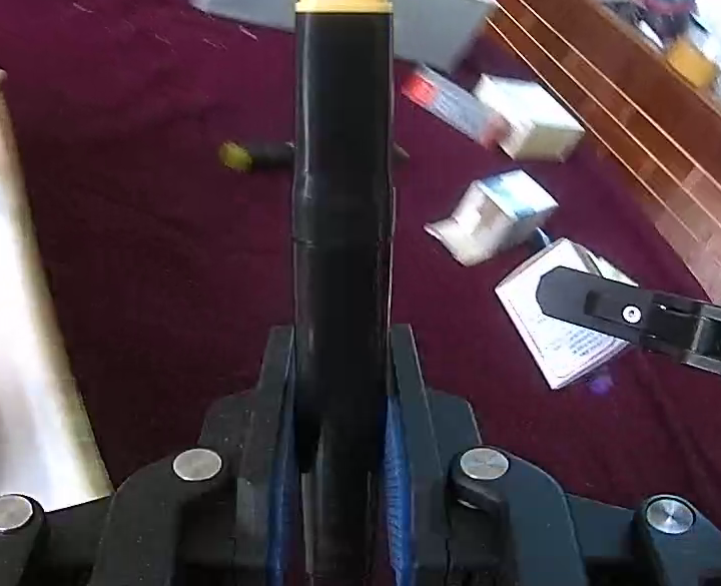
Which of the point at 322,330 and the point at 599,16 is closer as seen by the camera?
the point at 322,330

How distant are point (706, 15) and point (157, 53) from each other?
49.34 inches

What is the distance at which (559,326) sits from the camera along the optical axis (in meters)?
0.21

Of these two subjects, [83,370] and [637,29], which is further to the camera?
[637,29]

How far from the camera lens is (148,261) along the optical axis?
0.29m

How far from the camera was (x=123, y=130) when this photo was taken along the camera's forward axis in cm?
34.1

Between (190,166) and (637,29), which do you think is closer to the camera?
(190,166)

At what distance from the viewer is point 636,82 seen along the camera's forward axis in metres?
1.09

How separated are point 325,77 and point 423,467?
5.6cm

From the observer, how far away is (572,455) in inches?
12.87

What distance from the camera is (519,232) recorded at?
43.7cm

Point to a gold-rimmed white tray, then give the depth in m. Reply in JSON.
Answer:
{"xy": [2, 158], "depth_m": 0.230}

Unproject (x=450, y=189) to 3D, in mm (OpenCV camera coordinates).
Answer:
(69, -78, 466)

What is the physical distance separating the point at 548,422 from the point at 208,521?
29.4 centimetres

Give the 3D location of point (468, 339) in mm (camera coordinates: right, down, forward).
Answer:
(63, 28, 357)

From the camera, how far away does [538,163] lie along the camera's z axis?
1.913 ft

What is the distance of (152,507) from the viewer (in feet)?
0.23

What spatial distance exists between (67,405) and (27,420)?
42 millimetres
